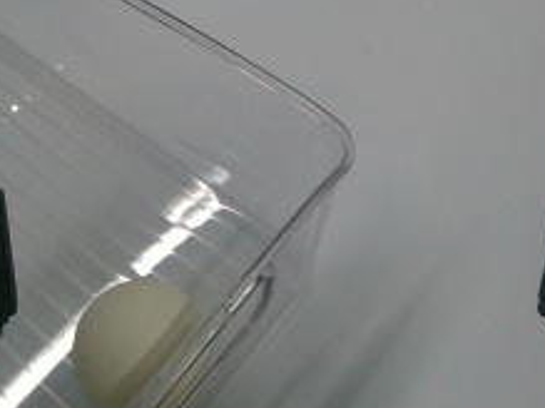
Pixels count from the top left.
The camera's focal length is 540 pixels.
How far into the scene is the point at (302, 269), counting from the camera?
Somewhere near 207 mm.

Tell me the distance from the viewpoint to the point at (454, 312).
204 mm or so.

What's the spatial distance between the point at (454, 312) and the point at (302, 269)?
Close to 57 mm.

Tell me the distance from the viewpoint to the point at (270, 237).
It's 213 mm away.

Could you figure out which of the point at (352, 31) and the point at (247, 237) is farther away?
I think the point at (352, 31).

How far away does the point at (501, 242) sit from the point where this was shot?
It's about 218 mm away.

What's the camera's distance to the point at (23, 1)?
The camera is 268 mm from the point at (23, 1).

